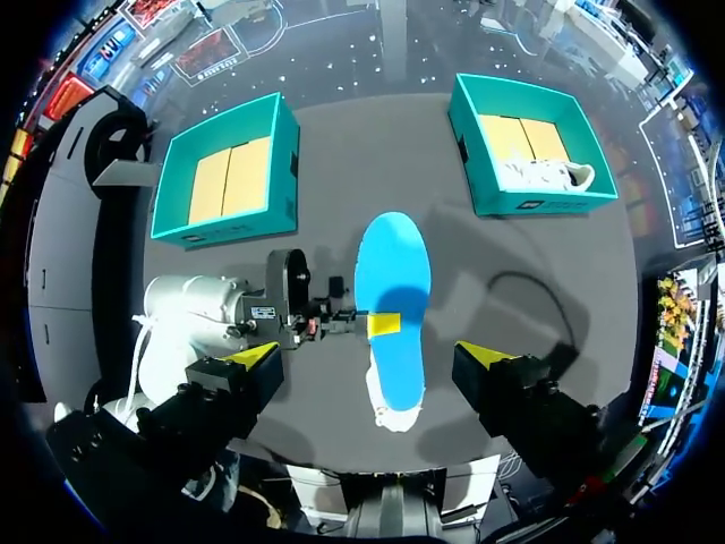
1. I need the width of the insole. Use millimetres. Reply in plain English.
76 millimeters or so.
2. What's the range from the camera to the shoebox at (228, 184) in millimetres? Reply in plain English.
555 millimeters from the camera.
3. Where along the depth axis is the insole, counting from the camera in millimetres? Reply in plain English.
Estimated at 271 millimeters.
